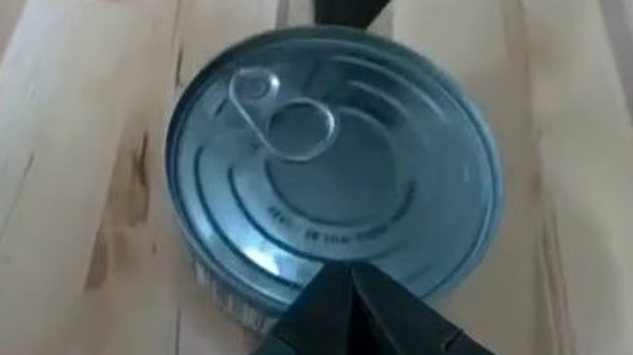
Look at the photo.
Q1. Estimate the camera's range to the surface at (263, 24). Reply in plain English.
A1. From the viewpoint of this photo, the surface at (263, 24) is 20.6 cm away.

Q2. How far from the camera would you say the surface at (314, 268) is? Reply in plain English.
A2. The camera is separated from the surface at (314, 268) by 12.1 cm.

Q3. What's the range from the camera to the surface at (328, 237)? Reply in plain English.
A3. From the lens, the surface at (328, 237) is about 12.5 cm away.

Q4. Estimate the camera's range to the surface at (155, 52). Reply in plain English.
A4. The surface at (155, 52) is at a depth of 19.3 cm.

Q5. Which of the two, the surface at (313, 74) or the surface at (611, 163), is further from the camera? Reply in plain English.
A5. Between the surface at (313, 74) and the surface at (611, 163), the object deeper in the scene is the surface at (611, 163).

